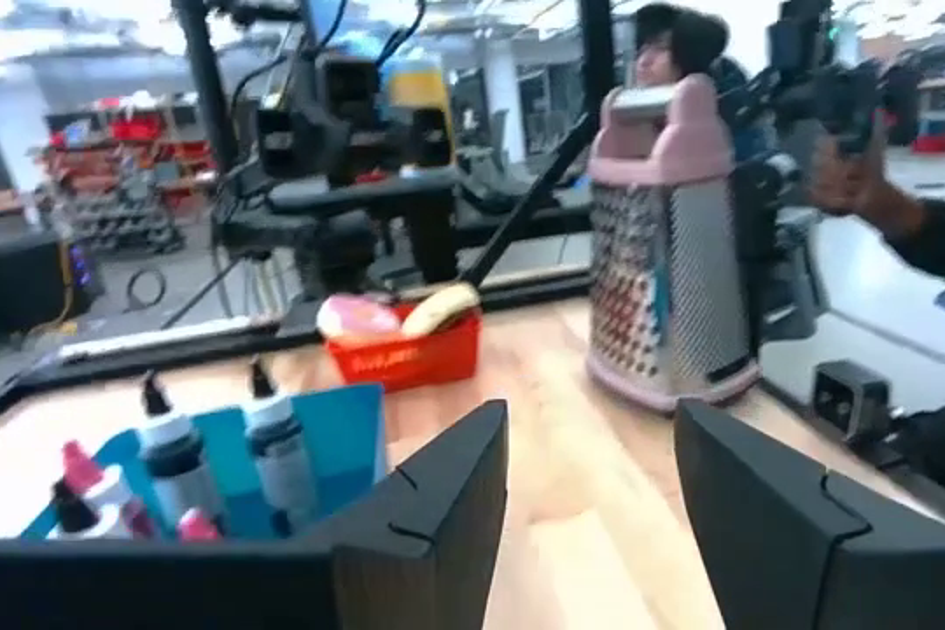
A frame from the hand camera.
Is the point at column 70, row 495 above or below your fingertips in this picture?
below

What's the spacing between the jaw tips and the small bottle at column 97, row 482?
0.280 m

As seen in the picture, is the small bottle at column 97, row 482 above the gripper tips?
no

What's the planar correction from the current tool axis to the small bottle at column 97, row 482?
0.224 m left / 0.109 m down

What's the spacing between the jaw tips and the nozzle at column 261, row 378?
0.300 m

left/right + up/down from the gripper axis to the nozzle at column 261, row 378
0.184 m left / 0.097 m down

